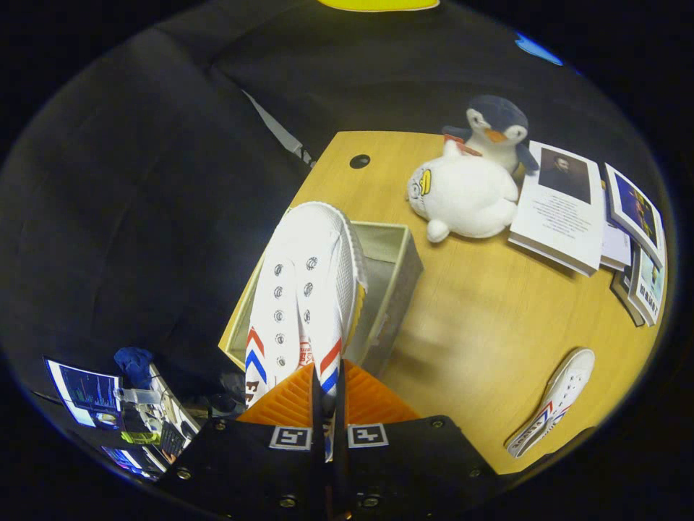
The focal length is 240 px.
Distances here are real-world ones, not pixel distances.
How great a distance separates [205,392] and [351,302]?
149.3cm

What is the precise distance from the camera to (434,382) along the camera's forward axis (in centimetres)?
31.8

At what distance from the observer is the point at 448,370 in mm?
318

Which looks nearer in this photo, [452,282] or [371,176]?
[452,282]

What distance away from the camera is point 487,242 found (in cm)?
37.4

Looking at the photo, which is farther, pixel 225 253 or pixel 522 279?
pixel 225 253

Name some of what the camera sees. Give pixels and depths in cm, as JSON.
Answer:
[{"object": "wooden table", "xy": [481, 318], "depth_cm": 33.2}, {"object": "white plush toy", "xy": [463, 195], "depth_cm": 32.2}, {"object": "white canvas shoe", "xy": [301, 290], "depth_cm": 14.4}, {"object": "open grey-green storage box", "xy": [397, 271], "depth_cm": 24.6}, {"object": "penguin plush", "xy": [495, 126], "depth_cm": 24.8}]

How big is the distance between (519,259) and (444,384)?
27.2 cm

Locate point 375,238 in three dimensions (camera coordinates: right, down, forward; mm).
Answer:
(40, -35, 328)

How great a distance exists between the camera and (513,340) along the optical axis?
0.291 m

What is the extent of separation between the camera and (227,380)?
0.859m

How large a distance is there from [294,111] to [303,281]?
0.869 meters

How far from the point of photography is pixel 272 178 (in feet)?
3.005

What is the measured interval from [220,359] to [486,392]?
3.962 feet

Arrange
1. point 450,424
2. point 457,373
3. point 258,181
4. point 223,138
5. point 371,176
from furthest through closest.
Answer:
point 258,181
point 223,138
point 371,176
point 457,373
point 450,424

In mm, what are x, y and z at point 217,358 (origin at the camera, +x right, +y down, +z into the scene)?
(-663, 582, 1000)

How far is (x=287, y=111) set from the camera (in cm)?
71.2

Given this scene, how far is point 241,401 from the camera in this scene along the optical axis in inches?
32.75
